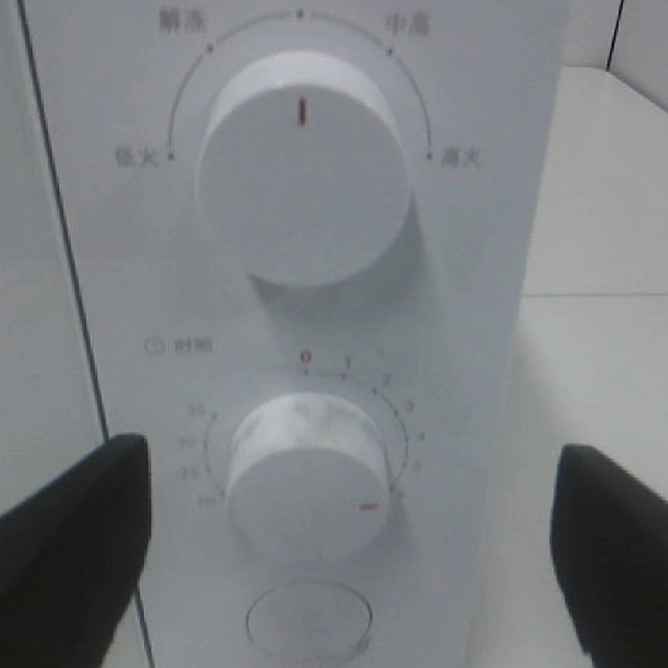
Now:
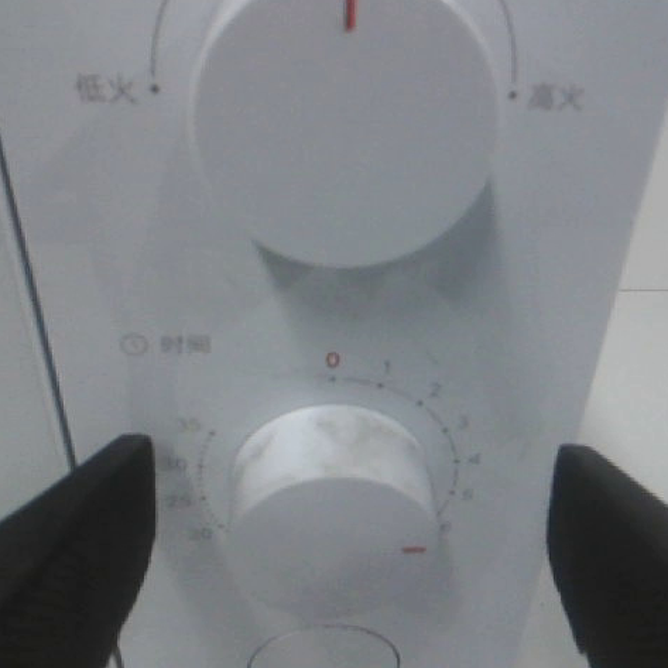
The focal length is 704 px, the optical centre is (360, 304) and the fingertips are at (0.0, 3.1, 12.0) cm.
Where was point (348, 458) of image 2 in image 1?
[316, 433]
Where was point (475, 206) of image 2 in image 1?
[396, 241]
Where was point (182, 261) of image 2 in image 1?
[191, 282]
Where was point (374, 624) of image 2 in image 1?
[348, 580]
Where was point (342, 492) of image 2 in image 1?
[312, 460]
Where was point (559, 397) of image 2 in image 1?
[483, 386]
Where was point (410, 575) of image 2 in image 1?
[368, 529]
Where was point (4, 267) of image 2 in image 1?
[60, 287]
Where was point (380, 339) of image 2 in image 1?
[342, 340]
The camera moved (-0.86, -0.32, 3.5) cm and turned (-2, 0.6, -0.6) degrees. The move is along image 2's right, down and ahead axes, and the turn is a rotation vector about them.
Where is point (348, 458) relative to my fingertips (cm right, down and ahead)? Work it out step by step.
Match in image 1: (316, 433)
Lens distortion: small
Without the rotation = (316, 433) rotated by (2, -0.6, 0.6) degrees = (308, 407)
Disparity in y = 407 − 458 = -51 px
Pixels from centre = 407 − 304 = 103 px
Depth = (focal length × move down − pixels from centre × move ahead) ÷ disparity = (704 × (-0.32) − 103 × 3.5) ÷ (-51) = (-225.28 − 360.5) ÷ (-51) = -585.78 ÷ (-51) = 11.5 cm
Right of the camera = (x − centre x) × depth ÷ focal length = (348 − 360) × 11.5 ÷ 704 = -0.2 cm
Down from the camera = (y − centre y) × depth ÷ focal length = (458 − 304) × 11.5 ÷ 704 = 2.5 cm
From the fingertips = (right, down, depth) − fingertips = (-0.2, 2.5, 11.5) − (0.0, 3.1, 12.0) = (-0.2, -0.6, -0.5) cm
Would closing now pinch that exact spot? yes
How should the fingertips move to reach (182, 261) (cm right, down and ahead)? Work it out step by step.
Match in image 1: (191, 282)
Lens distortion: small
Without the rotation = (191, 282) rotated by (2, -0.6, 0.6) degrees = (183, 255)
Disparity in y = 255 − 261 = -6 px, too small to triangulate
Estimated depth ≈ 10.4 cm
Right of the camera = (x − centre x) × depth ÷ focal length = (182 − 360) × 10.4 ÷ 704 = -2.6 cm
Down from the camera = (y − centre y) × depth ÷ focal length = (261 − 304) × 10.4 ÷ 704 = -0.6 cm
From the fingertips = (right, down, depth) − fingertips = (-2.6, -0.6, 10.4) − (0.0, 3.1, 12.0) = (-2.6, -3.7, -1.6) cm
Would closing now pinch that exact spot? no
